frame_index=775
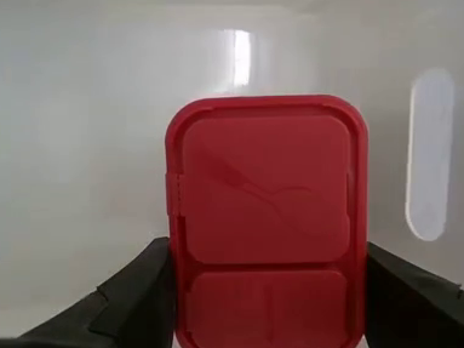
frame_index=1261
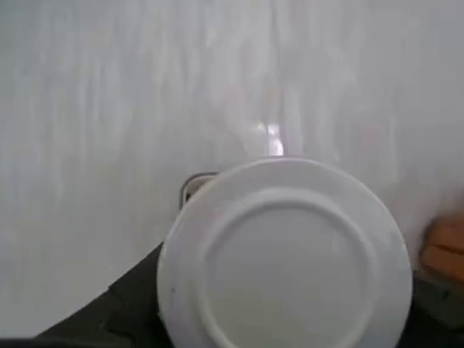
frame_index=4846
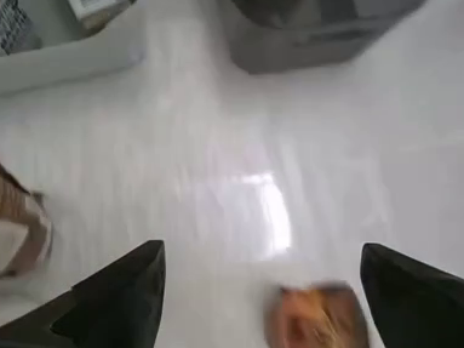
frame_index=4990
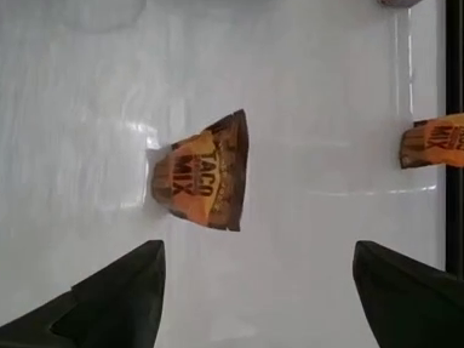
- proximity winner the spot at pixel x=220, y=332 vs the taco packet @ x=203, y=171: the taco packet @ x=203, y=171
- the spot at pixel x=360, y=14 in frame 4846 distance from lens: 14.2 in
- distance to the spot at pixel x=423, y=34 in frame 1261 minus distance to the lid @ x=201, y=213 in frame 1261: 4.3 in
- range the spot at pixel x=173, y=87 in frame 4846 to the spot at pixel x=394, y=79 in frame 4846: 7.7 in
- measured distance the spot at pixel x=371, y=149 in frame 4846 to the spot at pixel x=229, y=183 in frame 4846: 5.0 in
